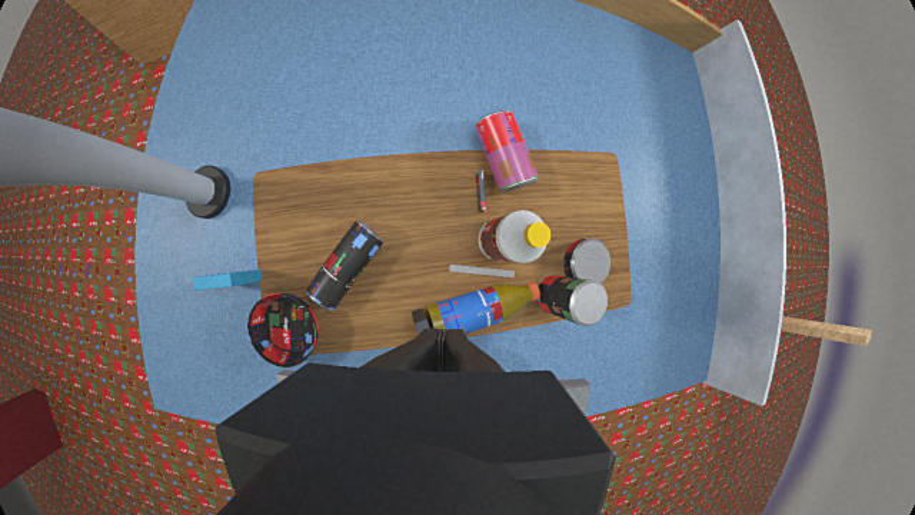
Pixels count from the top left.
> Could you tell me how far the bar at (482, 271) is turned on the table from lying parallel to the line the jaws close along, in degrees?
6
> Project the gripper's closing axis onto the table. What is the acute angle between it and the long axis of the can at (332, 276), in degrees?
53
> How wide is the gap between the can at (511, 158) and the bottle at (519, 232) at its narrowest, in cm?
3.8
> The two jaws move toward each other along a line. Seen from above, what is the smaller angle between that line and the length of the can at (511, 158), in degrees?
69
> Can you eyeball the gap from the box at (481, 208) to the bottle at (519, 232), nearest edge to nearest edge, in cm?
1.7
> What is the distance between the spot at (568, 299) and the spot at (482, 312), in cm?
12.4
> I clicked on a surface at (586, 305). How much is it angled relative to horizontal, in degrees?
0
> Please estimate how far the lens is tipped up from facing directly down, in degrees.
11
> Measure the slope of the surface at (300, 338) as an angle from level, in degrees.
0
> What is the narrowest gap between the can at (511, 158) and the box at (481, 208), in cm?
1.3
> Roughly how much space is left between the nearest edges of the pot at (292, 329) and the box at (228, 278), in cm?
2.9
